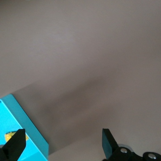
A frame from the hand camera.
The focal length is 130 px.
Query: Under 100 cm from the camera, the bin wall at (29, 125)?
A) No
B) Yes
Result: B
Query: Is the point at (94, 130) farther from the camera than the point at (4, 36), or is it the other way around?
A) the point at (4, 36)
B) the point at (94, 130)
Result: B
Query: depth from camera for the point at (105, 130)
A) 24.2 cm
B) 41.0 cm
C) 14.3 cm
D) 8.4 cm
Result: C
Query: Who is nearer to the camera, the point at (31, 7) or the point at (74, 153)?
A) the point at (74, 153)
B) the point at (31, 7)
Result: B
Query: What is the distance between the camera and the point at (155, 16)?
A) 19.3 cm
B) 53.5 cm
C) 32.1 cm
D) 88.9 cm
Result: B
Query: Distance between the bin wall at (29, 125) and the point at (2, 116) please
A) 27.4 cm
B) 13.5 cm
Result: B
